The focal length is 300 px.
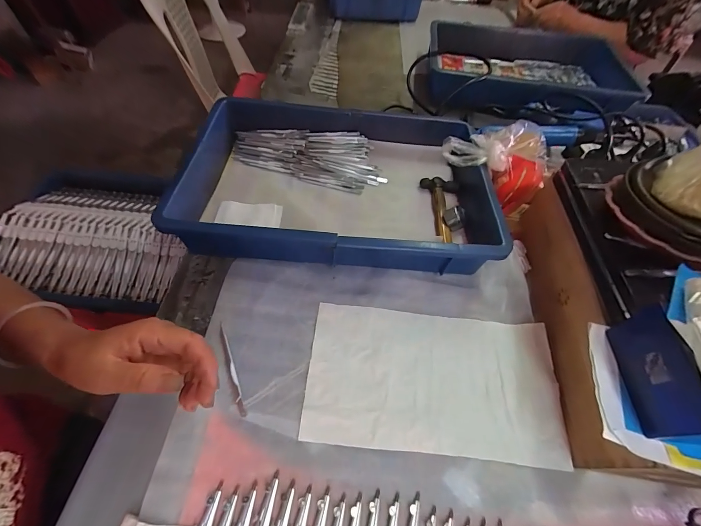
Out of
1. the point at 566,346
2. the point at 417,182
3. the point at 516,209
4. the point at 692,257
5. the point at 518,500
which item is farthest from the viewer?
the point at 417,182

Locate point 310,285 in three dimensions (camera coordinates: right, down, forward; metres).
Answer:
(-0.052, 0.029, 0.395)

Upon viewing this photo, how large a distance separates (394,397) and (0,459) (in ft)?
1.04

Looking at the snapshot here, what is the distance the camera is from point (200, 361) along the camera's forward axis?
0.25 metres

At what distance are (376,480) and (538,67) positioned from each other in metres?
0.97

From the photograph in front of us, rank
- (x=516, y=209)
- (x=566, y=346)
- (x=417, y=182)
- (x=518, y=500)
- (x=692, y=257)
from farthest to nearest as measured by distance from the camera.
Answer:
(x=417, y=182), (x=516, y=209), (x=566, y=346), (x=518, y=500), (x=692, y=257)

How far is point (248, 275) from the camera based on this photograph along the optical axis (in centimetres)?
39.2

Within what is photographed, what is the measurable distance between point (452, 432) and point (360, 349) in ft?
0.41

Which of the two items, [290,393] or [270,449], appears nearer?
[270,449]

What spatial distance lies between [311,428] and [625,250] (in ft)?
1.20

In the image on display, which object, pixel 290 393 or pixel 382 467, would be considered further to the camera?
pixel 290 393

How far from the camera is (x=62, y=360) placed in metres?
0.24

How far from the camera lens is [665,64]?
1.73 m

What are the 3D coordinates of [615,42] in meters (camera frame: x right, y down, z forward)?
(0.710, -0.590, 0.812)

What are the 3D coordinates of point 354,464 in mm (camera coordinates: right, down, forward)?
(3, 194, 292)

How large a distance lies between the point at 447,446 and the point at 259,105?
0.56m

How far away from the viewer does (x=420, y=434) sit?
1.005 ft

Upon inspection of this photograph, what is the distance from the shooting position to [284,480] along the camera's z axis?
28.4cm

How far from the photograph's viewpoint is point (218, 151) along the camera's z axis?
52.7 cm

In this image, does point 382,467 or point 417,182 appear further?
point 417,182

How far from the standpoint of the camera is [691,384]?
208 millimetres

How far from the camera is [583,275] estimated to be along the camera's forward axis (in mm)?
341

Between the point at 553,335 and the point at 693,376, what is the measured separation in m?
0.15
